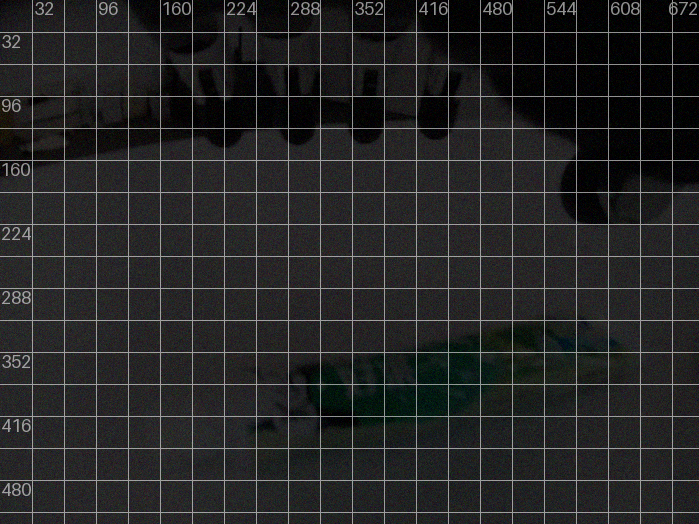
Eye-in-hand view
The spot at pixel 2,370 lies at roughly 0.15 meters from the camera.
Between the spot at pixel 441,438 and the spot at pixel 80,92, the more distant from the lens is the spot at pixel 80,92.
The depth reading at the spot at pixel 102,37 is 4.69 meters.
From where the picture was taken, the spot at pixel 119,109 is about 5.34 meters away.
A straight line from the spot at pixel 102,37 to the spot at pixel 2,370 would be 6.29 meters long.
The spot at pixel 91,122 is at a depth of 5.12 meters.
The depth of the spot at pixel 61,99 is 4.64 meters.
